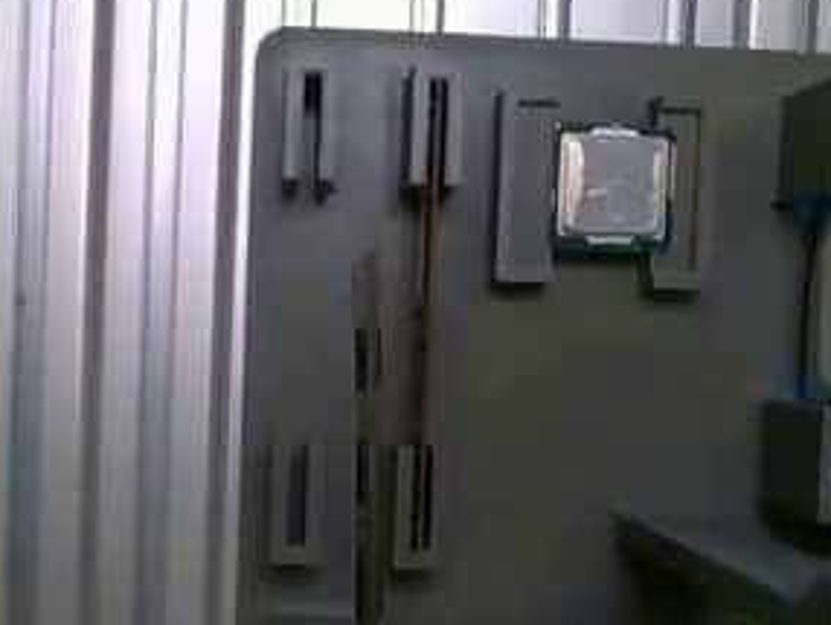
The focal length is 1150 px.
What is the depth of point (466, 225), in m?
0.34
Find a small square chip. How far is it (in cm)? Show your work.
Location: (614, 172)
Endpoints: (611, 126), (611, 251)
Span in pixels = 251 - 126 = 125 px
Actual span ≈ 3.6 cm
Depth = focal length * actual span / span in pixels = 1150 * 3.6 / 125 = 33.1 cm
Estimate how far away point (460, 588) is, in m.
0.35
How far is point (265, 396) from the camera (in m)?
0.35
